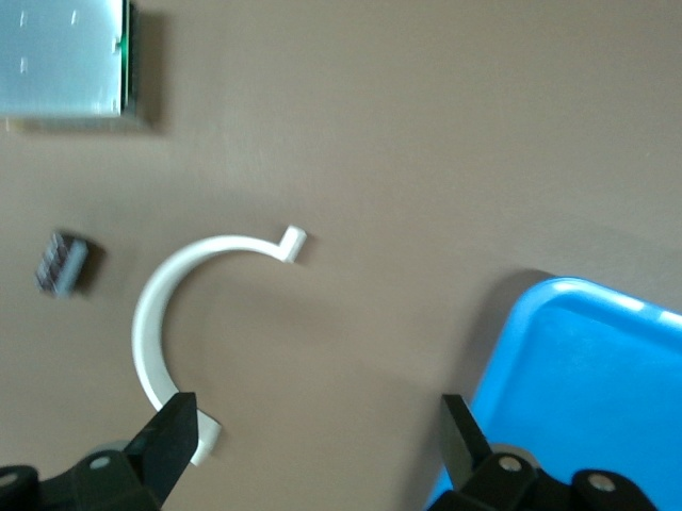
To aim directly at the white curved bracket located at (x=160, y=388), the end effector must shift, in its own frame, down.
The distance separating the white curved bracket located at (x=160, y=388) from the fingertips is 213 millimeters.
